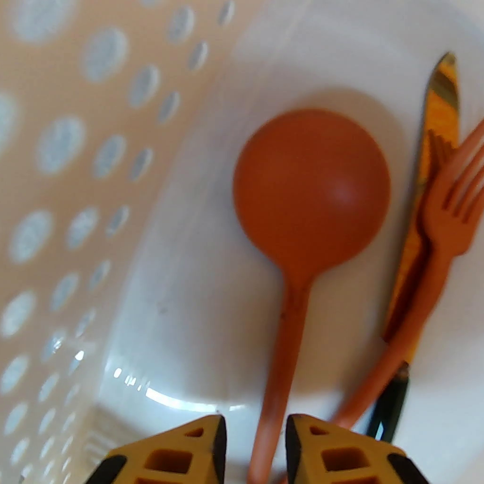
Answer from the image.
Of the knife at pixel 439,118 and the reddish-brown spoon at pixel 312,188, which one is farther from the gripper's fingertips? knife
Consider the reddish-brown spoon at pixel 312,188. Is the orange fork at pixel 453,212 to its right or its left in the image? right
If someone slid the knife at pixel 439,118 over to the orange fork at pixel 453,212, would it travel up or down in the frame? down
